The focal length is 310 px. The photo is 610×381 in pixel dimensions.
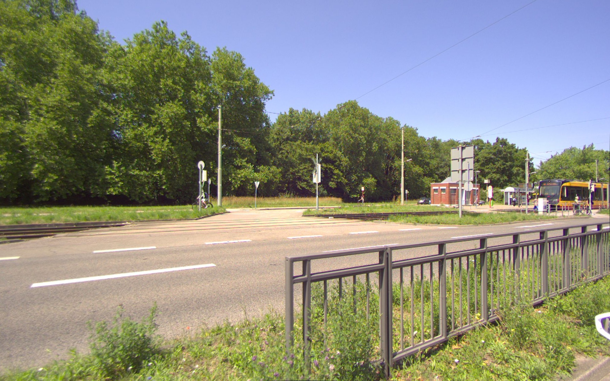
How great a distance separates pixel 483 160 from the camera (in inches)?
2974

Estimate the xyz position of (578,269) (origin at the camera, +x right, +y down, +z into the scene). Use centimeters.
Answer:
(403, 110, 465)

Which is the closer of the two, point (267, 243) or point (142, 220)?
point (267, 243)

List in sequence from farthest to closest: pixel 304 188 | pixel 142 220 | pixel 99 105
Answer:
pixel 304 188 > pixel 99 105 > pixel 142 220

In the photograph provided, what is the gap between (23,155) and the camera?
102 ft

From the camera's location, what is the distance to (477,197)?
165ft

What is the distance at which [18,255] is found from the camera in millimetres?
7461

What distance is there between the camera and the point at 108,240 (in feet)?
31.7

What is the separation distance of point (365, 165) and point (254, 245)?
6741 centimetres

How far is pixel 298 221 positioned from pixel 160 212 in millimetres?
8098

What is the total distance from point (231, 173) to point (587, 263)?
3781 cm

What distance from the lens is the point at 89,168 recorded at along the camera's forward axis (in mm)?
32311

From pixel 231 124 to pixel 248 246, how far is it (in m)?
40.7

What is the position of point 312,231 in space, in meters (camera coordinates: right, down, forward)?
(0.22, 1.52, 12.59)

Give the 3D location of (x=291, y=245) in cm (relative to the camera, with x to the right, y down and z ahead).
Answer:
(-48, 150, 926)

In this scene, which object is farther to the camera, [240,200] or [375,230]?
[240,200]

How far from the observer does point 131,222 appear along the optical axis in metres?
14.9

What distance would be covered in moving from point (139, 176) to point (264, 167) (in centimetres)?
1698

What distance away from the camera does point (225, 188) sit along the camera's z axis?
41058 millimetres

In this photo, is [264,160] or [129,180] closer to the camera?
[129,180]

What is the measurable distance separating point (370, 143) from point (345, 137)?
8061 mm

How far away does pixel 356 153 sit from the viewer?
66647mm

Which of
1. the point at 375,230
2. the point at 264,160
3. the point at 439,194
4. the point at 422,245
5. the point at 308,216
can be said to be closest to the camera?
the point at 422,245
